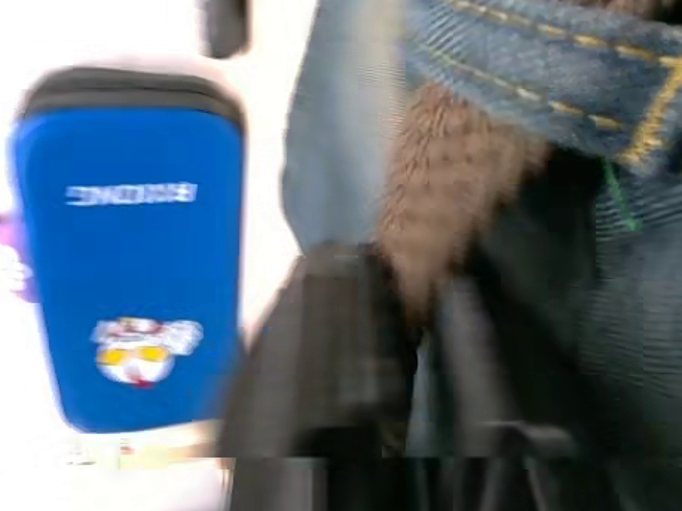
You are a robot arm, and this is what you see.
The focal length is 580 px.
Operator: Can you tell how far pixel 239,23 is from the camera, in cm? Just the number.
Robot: 51.2
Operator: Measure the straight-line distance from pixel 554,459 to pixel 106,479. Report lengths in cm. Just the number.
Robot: 92.6
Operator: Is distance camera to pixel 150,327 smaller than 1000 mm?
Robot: yes
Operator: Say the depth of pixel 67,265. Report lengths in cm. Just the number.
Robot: 56.4
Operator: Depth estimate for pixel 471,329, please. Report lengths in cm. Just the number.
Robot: 6.6
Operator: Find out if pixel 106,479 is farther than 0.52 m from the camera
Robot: yes
